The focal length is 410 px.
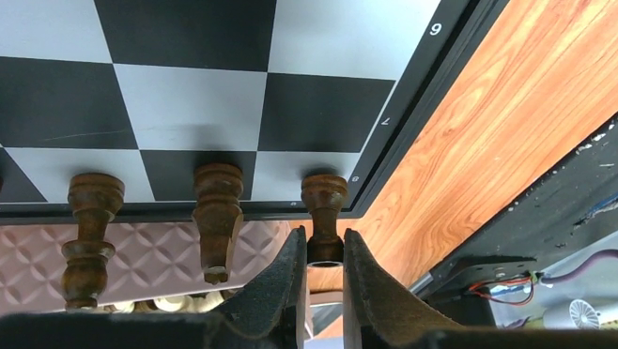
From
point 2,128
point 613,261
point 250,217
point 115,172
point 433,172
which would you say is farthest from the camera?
point 613,261

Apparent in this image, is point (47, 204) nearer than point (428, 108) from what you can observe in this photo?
No

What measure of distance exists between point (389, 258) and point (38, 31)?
0.274 meters

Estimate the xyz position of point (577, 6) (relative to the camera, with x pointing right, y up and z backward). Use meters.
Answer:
(0.081, 0.051, -0.120)

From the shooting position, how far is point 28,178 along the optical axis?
134 mm

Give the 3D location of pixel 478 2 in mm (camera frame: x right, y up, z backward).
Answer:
(38, 38, -89)

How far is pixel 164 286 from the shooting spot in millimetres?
164

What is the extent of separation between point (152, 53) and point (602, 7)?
13.0cm

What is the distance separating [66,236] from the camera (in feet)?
0.591

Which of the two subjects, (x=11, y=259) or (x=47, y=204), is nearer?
(x=47, y=204)

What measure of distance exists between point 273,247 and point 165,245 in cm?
4.5

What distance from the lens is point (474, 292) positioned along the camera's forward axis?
38.9 centimetres

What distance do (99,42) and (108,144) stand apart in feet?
0.131

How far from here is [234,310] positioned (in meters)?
0.076

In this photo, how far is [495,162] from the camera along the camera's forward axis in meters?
0.198

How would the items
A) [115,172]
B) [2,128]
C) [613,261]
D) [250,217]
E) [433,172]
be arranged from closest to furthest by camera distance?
[2,128] → [115,172] → [250,217] → [433,172] → [613,261]

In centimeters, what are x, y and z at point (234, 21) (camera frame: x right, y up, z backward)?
(-1.6, 3.3, -8.9)

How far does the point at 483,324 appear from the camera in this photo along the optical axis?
38.5cm

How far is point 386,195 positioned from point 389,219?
33 mm

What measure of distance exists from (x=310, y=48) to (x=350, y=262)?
2.17 inches

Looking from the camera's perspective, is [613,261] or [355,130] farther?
[613,261]

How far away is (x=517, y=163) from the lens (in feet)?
0.661

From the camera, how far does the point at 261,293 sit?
8.6cm
